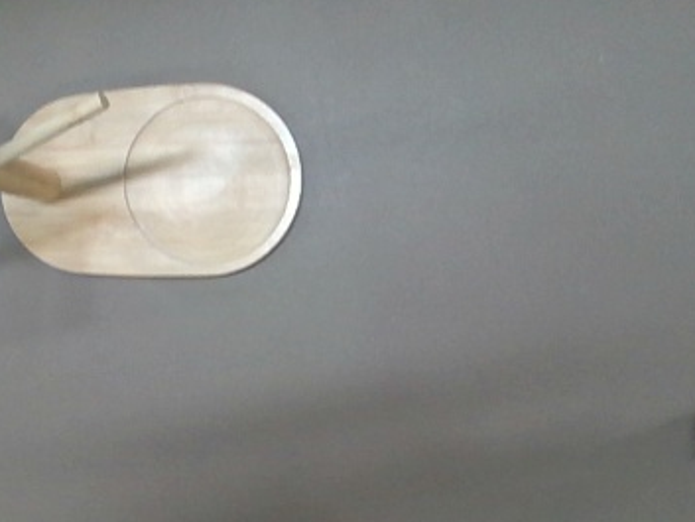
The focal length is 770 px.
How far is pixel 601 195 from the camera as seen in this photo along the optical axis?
56.1 centimetres

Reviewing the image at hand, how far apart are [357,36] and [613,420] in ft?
1.070

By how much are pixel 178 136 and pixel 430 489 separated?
0.310 meters

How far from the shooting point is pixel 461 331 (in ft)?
1.817

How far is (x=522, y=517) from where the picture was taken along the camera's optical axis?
556 mm

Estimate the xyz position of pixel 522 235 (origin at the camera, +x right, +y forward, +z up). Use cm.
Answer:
(12.1, 55.7, 1.7)

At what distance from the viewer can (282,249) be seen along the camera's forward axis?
21.49 inches

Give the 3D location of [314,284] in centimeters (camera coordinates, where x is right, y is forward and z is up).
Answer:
(-2.5, 54.7, -1.7)

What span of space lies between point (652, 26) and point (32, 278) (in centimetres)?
47.1

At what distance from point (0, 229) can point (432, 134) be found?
1.041 ft

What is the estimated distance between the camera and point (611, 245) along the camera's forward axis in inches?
22.09

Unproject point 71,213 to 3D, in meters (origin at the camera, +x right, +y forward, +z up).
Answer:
(-0.197, 0.530, 0.034)

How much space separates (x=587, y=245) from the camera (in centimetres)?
56.0

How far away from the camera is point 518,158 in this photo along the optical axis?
55.7 cm

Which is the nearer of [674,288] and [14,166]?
[14,166]

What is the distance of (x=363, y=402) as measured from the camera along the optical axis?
549mm

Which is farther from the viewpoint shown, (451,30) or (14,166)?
(451,30)

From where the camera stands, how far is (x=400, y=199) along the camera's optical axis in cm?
55.1

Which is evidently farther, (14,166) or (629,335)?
(629,335)

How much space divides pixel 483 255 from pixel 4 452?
37.7 cm

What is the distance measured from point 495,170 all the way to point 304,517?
0.283m
